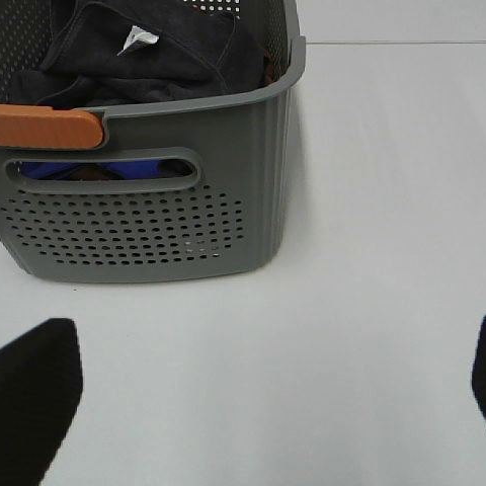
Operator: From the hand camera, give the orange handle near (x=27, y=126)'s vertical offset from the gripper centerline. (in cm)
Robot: The orange handle near (x=27, y=126) is 2.2cm up.
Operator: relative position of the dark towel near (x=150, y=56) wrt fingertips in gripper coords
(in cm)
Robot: Move 11.1cm to the left, 5.0cm up and 38.1cm forward.
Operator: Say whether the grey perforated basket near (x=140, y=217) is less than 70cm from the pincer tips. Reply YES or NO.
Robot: YES
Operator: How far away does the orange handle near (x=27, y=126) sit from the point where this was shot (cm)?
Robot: About 28.2cm.
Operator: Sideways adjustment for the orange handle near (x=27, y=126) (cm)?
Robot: 13.7cm to the left, approximately.
